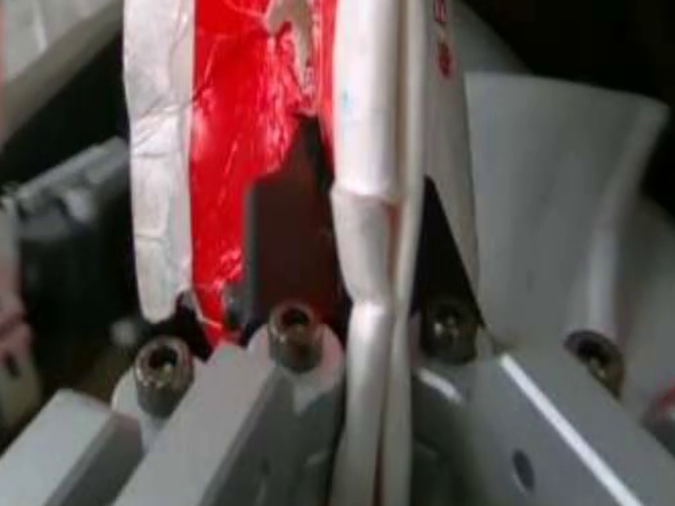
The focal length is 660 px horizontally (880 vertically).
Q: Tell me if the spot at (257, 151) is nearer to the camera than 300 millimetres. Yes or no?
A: yes
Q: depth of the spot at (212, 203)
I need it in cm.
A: approx. 16.1 centimetres
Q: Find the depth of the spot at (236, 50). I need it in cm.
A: approx. 15.7 centimetres
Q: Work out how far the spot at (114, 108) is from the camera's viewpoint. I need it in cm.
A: approx. 64.1 centimetres
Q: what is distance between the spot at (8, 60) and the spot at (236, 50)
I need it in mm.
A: approx. 473 millimetres
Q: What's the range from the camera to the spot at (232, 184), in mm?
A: approx. 157 millimetres
